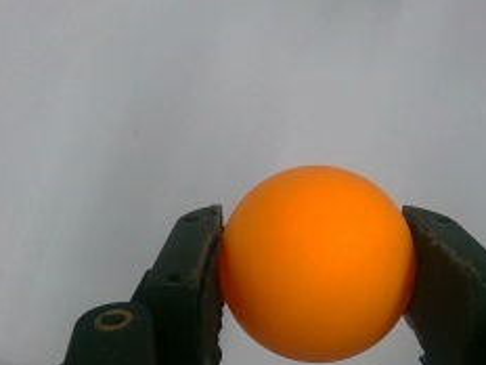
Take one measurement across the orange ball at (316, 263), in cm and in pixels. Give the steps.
Physical size ~ 3.5 cm
Endpoints: (248, 332), (384, 196)
Size in pixels = sqrt((384 - 248)**2 + (332 - 196)**2) = 192 px
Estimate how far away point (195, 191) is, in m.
0.285
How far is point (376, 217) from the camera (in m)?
0.079
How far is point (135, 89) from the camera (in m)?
0.302
